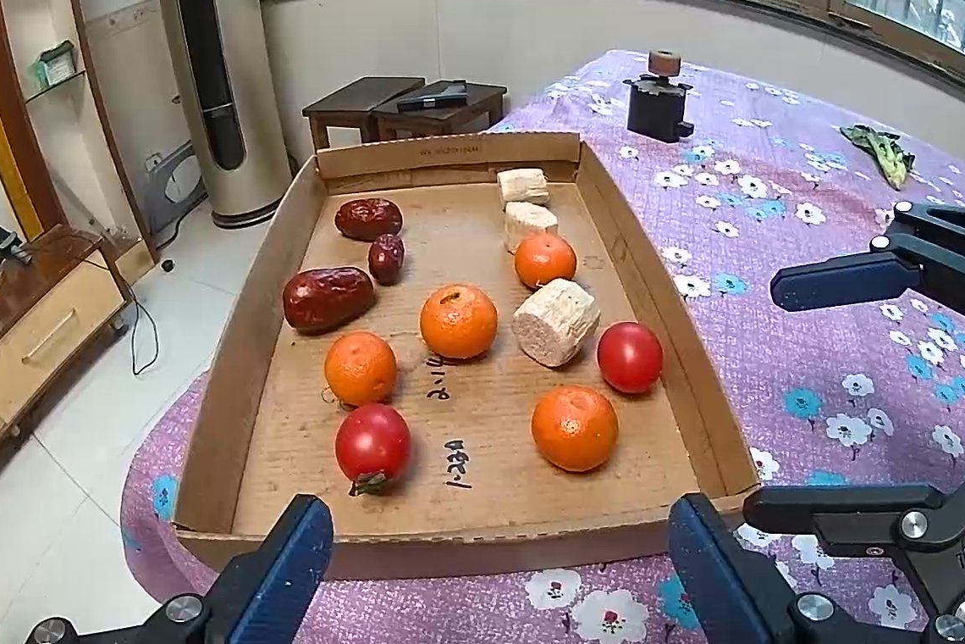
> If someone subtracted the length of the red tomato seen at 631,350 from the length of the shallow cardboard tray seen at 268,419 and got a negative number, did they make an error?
Yes.
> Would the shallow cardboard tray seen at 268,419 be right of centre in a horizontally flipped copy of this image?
Yes.
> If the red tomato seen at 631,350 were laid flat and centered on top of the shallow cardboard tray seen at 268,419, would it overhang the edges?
No.
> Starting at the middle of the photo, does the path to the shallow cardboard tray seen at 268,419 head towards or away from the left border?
Towards.
